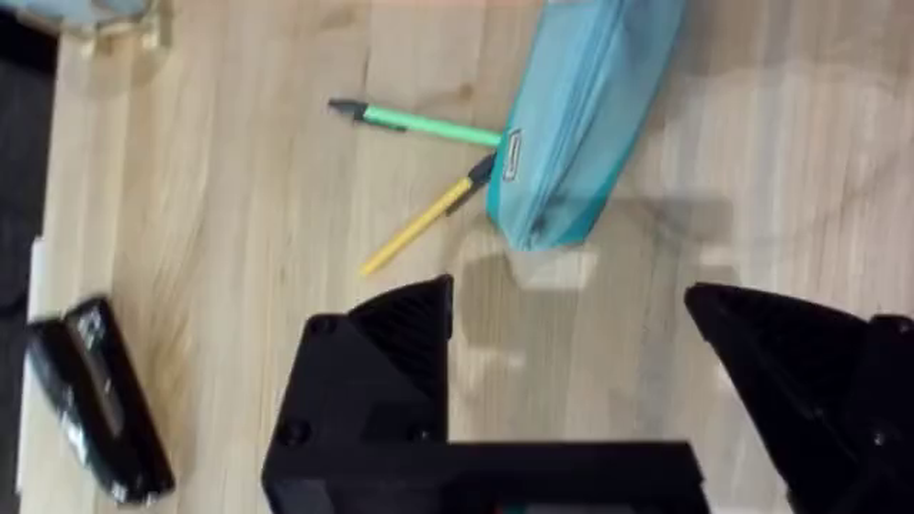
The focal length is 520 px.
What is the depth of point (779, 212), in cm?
34.2
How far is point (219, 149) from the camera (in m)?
0.449
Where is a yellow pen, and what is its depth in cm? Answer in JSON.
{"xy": [459, 193], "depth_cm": 38.7}
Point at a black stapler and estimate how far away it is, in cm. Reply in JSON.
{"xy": [77, 351], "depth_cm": 43.9}
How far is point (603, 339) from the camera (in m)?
0.368
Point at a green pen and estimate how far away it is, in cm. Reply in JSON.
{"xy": [394, 120], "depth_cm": 40.0}
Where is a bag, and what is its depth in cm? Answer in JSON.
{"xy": [604, 40], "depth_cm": 28.0}
